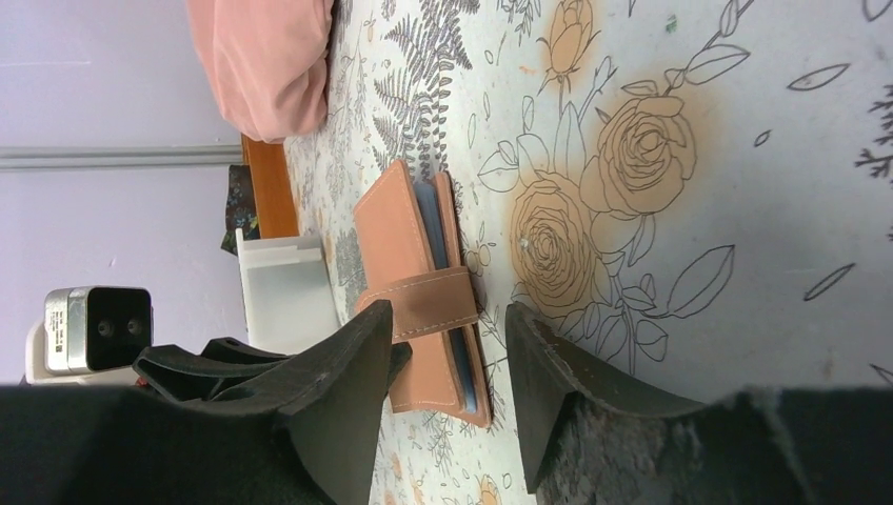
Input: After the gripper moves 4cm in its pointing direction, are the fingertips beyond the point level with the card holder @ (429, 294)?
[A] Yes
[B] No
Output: [A] Yes
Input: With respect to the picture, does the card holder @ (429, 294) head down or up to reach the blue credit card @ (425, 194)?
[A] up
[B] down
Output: [A] up
